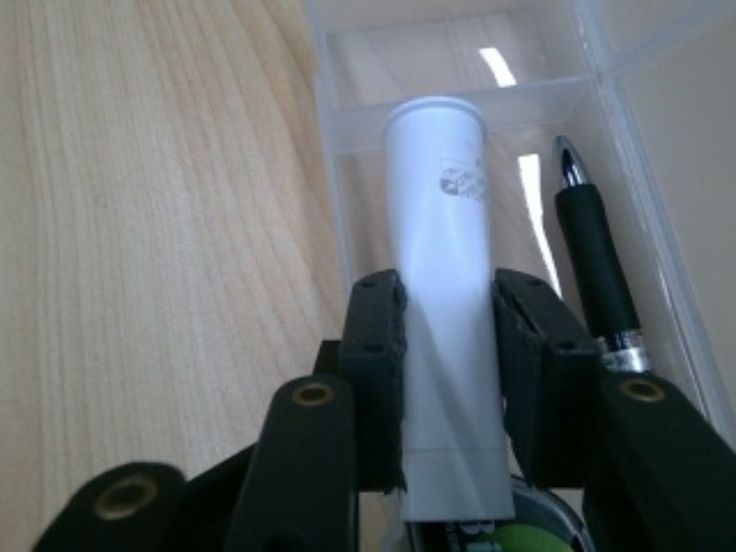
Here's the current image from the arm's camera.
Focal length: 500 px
How long is the white tube from one end to the other? (in cm)
7.0 centimetres

Set the gripper width for the white tube: how wide is it? (in cm)
1.5 centimetres

camera to the black pen distance pls
(in cm)
11.7 centimetres

